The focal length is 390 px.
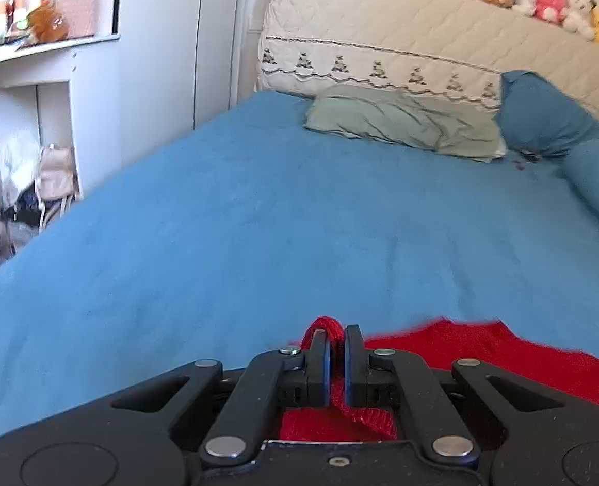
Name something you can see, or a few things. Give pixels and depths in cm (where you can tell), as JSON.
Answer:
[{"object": "green pillow", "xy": [406, 123], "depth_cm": 111.1}, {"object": "blue pillow", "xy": [545, 118], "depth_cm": 115.8}, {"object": "red knitted garment", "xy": [514, 365]}, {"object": "wardrobe", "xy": [163, 20], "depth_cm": 101.6}, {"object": "blue bedsheet", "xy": [266, 241], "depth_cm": 59.3}]

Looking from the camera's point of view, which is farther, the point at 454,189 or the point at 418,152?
the point at 418,152

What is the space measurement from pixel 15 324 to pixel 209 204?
39.6 centimetres

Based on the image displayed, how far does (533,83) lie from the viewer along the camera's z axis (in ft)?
3.892

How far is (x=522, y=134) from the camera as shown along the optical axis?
121.0 centimetres

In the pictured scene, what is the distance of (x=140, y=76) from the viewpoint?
3.241ft

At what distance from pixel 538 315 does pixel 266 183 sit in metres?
0.561

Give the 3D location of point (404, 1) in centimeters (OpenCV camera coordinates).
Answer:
(39.7, -98.4, 128.5)

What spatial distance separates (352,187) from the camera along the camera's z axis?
2.642ft

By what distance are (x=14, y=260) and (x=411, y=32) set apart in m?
1.497

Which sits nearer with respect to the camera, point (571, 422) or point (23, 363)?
point (571, 422)

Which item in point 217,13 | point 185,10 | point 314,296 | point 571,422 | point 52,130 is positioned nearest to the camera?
point 571,422

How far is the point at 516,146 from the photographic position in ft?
4.024

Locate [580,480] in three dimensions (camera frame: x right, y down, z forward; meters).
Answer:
(0.044, 0.039, 0.040)

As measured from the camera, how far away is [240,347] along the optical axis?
40.6 cm

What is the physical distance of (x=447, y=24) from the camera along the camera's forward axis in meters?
1.270

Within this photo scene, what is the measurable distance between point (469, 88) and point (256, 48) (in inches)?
37.79

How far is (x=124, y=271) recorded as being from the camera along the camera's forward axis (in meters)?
0.490
